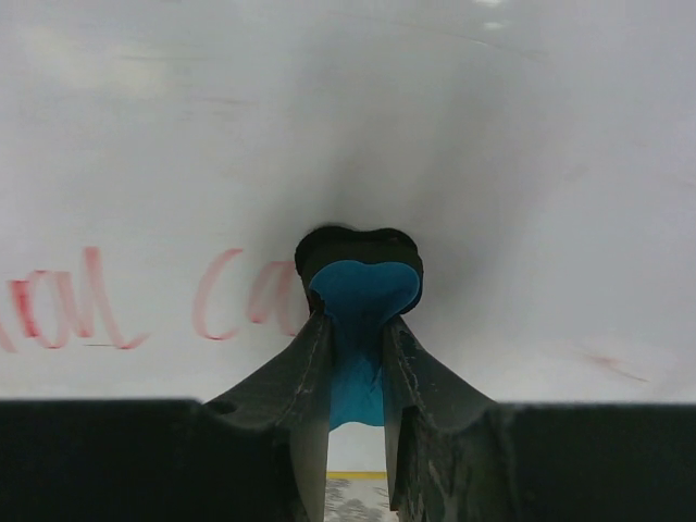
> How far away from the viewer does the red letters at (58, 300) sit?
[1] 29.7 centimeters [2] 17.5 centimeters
2
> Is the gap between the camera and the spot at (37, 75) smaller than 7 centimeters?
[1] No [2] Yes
1
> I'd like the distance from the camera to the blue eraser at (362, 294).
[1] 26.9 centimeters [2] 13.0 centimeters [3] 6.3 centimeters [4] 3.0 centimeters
2
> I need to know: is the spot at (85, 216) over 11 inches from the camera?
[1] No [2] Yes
1
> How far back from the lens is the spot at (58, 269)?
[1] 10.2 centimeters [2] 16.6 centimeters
2
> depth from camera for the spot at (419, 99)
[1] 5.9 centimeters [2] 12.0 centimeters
2
